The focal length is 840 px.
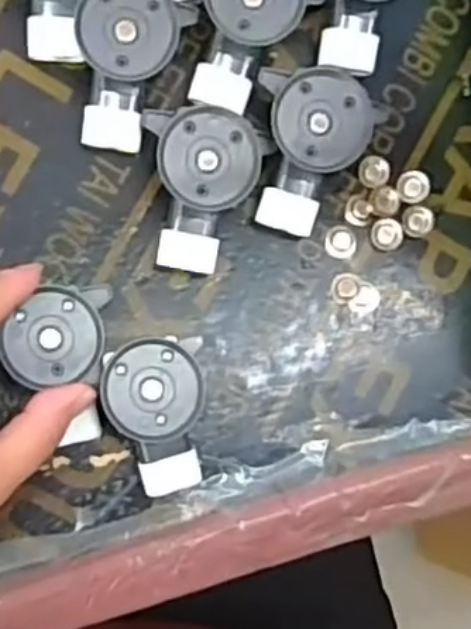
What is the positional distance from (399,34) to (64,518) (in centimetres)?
27.0

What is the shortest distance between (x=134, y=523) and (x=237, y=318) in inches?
4.08

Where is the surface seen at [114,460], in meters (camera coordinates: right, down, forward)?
(-0.054, 0.065, 0.365)

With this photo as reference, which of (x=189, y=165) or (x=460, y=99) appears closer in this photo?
(x=189, y=165)

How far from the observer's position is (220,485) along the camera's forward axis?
37.1cm

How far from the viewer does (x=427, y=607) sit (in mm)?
1066

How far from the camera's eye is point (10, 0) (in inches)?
14.91

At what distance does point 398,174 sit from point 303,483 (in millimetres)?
148

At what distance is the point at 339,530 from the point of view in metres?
0.374

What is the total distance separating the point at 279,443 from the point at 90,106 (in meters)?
0.170

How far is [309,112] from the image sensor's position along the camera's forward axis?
374mm

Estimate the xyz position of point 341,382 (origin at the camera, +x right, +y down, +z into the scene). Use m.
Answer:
(0.048, 0.032, 0.388)

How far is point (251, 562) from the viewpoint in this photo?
0.365 meters

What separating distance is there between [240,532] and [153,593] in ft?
0.153

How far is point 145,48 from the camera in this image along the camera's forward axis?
1.189 ft

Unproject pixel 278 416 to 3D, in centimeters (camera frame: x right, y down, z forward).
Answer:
(1.9, 4.7, 38.1)

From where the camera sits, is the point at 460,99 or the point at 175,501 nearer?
the point at 175,501

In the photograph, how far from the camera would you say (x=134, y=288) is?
0.376 meters

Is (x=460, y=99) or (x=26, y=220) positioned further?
(x=460, y=99)

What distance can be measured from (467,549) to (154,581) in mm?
696

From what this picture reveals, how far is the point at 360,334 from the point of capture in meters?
0.392
